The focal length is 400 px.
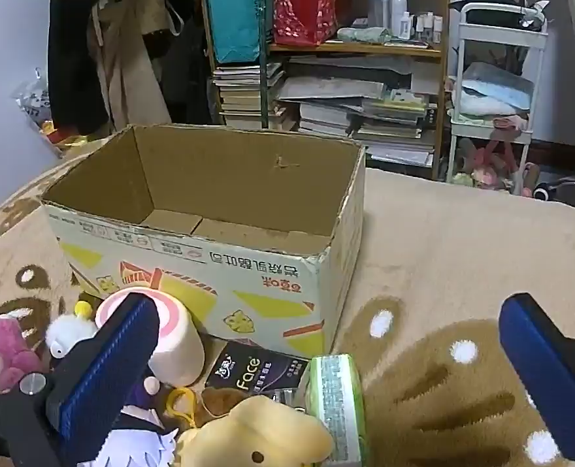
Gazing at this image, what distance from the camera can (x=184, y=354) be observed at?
10.46 inches

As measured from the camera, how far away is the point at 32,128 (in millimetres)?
1157

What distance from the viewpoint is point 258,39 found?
3.266 ft

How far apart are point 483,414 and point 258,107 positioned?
3.399 ft

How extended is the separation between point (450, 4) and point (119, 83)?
97.1 cm

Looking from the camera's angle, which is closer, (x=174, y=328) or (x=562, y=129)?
(x=174, y=328)

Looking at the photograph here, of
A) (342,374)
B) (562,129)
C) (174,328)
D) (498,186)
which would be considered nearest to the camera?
(342,374)

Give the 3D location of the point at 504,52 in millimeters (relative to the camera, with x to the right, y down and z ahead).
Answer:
(581, -478, 892)

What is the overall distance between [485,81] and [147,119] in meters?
0.994

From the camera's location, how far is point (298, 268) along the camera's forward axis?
230 millimetres

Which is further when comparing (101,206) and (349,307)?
(101,206)

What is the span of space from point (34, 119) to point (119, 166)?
1.002m

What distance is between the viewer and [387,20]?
95.6cm

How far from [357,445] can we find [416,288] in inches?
6.98

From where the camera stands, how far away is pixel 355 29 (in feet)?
3.228

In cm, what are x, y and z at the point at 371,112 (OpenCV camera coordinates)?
(23.1, -33.4, 106.5)

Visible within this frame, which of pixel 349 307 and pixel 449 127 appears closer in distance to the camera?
pixel 349 307

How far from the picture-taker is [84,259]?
315 millimetres

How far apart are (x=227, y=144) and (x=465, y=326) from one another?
0.264 m

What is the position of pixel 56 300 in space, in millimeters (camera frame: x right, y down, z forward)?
(-233, 73, 356)

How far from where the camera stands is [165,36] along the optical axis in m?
1.132

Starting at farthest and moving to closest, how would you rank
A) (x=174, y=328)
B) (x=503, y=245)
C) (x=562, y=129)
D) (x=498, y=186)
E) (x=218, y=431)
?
(x=562, y=129) → (x=498, y=186) → (x=503, y=245) → (x=174, y=328) → (x=218, y=431)

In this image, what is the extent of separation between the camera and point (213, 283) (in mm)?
268
